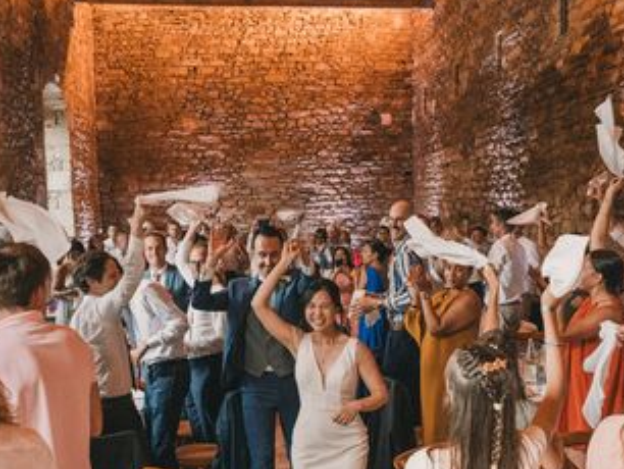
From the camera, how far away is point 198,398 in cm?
485

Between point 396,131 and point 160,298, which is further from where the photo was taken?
point 396,131

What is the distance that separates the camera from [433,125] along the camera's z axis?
13770mm

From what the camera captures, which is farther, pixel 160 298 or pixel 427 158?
pixel 427 158

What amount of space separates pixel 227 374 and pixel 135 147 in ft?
37.8

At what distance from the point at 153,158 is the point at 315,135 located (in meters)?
2.85

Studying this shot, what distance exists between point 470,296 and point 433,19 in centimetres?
1027

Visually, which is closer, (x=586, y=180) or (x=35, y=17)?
(x=586, y=180)

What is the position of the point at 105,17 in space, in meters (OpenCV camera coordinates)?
(-3.49, -3.63, 14.78)

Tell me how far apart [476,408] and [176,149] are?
13.6 meters

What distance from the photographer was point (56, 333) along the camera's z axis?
254 cm

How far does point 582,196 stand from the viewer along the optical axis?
7848 millimetres

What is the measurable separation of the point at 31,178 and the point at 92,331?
6650 millimetres

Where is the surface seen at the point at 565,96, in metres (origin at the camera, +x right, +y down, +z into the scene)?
(2.53, -1.35, 8.42)

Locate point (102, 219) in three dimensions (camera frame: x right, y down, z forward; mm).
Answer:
(-3660, -234, 14898)

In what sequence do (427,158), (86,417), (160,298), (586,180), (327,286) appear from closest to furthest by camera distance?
(86,417) → (327,286) → (160,298) → (586,180) → (427,158)

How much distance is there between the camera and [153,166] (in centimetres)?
1491

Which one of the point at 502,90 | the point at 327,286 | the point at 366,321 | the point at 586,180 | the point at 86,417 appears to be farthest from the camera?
the point at 502,90

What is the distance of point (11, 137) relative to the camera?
9073mm

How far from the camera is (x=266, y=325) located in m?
3.50

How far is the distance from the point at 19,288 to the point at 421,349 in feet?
9.15

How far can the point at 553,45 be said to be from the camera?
8.81 m

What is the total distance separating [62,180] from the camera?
12142mm
